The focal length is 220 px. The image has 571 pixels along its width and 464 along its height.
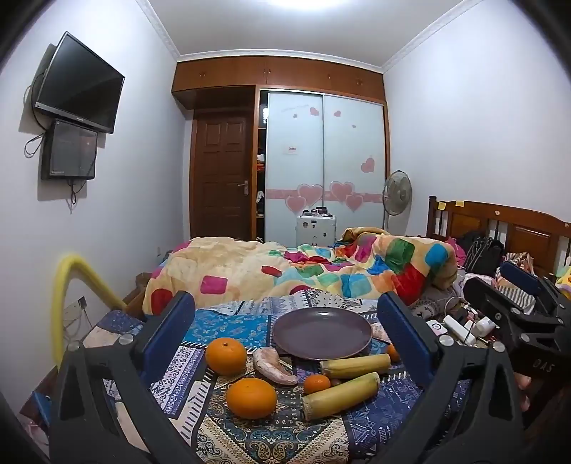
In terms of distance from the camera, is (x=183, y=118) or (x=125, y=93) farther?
(x=183, y=118)

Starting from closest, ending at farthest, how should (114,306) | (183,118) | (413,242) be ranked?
(413,242) → (114,306) → (183,118)

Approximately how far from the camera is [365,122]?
2.211m

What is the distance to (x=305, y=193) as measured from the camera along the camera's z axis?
2.299 meters

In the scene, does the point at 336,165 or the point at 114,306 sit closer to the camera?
the point at 114,306

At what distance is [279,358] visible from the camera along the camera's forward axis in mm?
335

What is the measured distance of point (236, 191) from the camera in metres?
2.786

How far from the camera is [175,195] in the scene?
8.125ft

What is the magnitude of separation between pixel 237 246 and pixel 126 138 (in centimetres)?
129.4

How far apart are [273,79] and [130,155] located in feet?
5.500

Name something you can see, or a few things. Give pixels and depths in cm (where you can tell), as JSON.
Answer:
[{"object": "wooden headboard", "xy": [500, 225]}, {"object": "crumpled colourful quilt", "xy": [303, 271]}, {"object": "patterned cloth", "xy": [286, 439]}, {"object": "empty purple plate", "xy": [322, 333], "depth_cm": 40.7}, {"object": "yellow padded rail", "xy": [58, 303]}]

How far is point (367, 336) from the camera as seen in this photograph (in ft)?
1.171

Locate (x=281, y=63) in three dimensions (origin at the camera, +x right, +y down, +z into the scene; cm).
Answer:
(-5.4, -190.7, 199.0)

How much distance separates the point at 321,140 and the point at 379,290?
1911mm

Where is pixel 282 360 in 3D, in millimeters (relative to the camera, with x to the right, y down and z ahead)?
(-6, 224, 330)

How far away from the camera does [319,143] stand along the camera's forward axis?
2227 mm

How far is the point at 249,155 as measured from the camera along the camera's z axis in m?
2.723

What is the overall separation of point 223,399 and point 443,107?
2.140 metres
